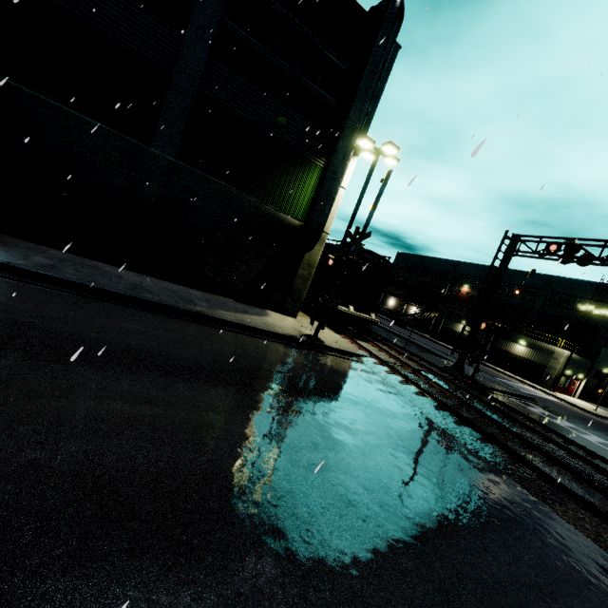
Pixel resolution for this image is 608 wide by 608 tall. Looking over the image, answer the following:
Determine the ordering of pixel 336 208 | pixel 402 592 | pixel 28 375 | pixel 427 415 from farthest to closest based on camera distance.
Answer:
pixel 336 208 → pixel 427 415 → pixel 28 375 → pixel 402 592

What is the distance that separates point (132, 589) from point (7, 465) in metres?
1.84

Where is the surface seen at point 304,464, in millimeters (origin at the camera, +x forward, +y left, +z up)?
(4902, -8, -2581)

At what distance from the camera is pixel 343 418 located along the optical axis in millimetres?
7152

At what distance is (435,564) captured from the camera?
3889mm

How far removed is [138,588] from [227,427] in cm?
263

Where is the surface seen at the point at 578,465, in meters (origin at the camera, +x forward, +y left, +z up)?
(10.09, -9.10, -5.35)

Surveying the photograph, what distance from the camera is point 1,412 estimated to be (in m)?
3.66

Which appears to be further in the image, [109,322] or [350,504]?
[109,322]

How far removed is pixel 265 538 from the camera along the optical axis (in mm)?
3352

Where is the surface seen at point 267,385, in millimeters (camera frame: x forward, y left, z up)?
(7375, 887, -1971)

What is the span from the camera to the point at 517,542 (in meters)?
4.98

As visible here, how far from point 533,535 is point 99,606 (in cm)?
664

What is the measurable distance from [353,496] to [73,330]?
6340 mm

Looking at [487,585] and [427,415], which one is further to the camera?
[427,415]

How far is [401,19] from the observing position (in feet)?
45.1

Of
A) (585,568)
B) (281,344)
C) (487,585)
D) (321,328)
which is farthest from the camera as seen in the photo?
(321,328)

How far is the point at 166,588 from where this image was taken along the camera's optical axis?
101 inches

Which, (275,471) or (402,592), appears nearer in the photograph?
(402,592)

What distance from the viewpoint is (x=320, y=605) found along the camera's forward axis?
113 inches

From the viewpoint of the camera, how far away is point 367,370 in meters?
12.5

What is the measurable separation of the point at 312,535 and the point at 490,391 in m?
19.3

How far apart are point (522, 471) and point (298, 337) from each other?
798 centimetres
